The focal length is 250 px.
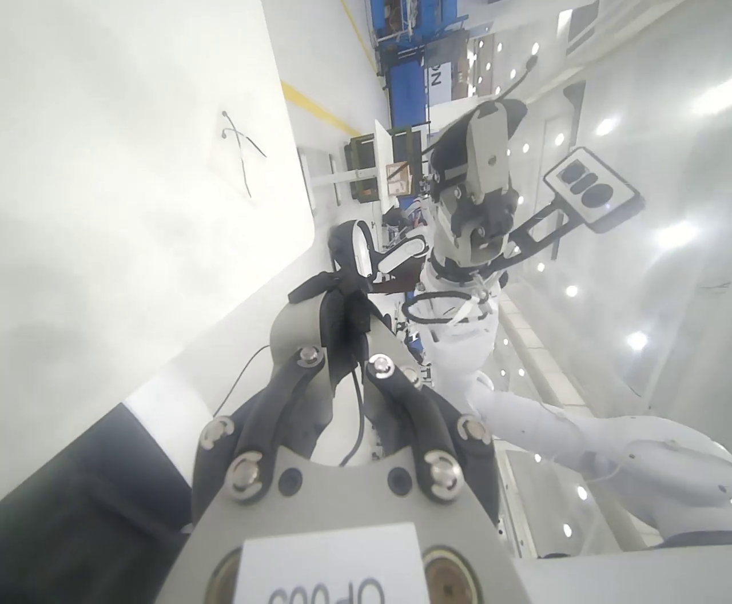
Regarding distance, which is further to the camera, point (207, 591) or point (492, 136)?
point (492, 136)

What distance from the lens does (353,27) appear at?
3.422 metres

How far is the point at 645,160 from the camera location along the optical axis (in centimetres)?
358.7

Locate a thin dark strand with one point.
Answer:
[361, 412]

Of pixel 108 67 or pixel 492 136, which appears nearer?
pixel 492 136

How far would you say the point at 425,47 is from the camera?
13.849ft

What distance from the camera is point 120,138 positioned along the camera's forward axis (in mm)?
205

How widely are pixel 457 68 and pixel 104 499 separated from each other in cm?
694.0

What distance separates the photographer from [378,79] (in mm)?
4707

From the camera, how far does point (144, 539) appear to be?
46.8 centimetres

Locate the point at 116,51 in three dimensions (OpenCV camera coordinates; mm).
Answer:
(-189, -199, 205)

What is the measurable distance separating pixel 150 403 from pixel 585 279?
6.021 meters

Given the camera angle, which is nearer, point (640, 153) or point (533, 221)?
point (533, 221)

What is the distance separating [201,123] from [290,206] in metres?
0.187

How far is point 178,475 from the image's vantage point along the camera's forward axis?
53.9 centimetres

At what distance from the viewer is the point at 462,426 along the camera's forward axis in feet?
0.240

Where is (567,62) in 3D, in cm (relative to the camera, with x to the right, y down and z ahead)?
(365.2, -403.2, 432.0)

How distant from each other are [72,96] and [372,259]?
2.422 metres
